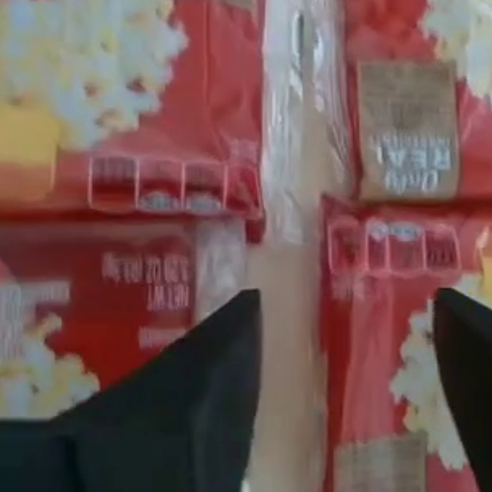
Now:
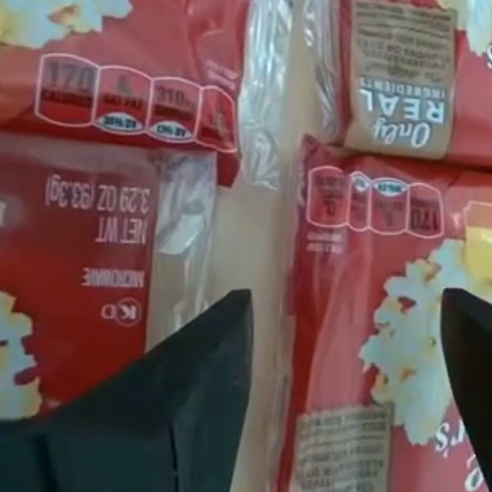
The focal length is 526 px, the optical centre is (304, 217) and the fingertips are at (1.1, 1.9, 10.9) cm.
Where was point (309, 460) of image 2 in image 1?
[349, 489]
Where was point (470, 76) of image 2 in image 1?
[473, 120]
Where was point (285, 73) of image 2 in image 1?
[301, 138]
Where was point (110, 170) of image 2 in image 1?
[154, 245]
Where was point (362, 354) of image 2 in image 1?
[392, 388]
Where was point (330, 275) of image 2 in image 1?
[356, 319]
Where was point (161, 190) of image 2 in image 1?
[197, 256]
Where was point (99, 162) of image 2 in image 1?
[144, 239]
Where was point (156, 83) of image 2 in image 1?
[186, 166]
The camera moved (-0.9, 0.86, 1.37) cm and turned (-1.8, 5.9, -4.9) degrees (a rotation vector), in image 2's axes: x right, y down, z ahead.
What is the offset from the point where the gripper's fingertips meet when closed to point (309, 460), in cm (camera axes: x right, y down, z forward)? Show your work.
Same point in image 1: (349, 489)
Lens distortion: small
Corrected for the turn = (349, 489) rotated by (1.8, -5.9, 4.9) degrees = (272, 469)
Parallax in x = 272 - 309 = -37 px
Pixels from centre = 272 - 304 = -32 px
Depth = (focal length * move right - pixels from centre * move ahead) / parallax = (526 * (-0.9) - (-32) * 1.37) / (-37) = (-473.4 - (-43.84)) / (-37) = -429.56 / (-37) = 11.6 cm
Right of the camera = (x - centre x) * depth / focal length = (309 - 304) * 11.6 / 526 = 0.1 cm
Down from the camera = (y - centre y) * depth / focal length = (460 - 217) * 11.6 / 526 = 5.4 cm
Offset = (right, down, depth) - fingertips = (0.1, 5.4, 11.6) - (1.1, 1.9, 10.9) = (-1.0, 3.5, 0.7) cm
Would closing now pinch that exact spot? no
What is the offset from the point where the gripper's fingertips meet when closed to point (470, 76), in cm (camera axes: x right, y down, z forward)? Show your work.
Same point in image 1: (473, 120)
Lens distortion: small
Corrected for the turn = (473, 120) rotated by (1.8, -5.9, 4.9) degrees = (424, 118)
Parallax in x = 424 - 470 = -46 px
Pixels from centre = 424 - 304 = 120 px
Depth = (focal length * move right - pixels from centre * move ahead) / parallax = (526 * (-0.9) - 120 * 1.37) / (-46) = (-473.4 - 164.4) / (-46) = -637.8 / (-46) = 13.9 cm
Right of the camera = (x - centre x) * depth / focal length = (470 - 304) * 13.9 / 526 = 4.4 cm
Down from the camera = (y - centre y) * depth / focal length = (76 - 217) * 13.9 / 526 = -3.7 cm
Offset = (right, down, depth) - fingertips = (4.4, -3.7, 13.9) - (1.1, 1.9, 10.9) = (3.3, -5.6, 3.0) cm
Would closing now pinch that exact spot? no
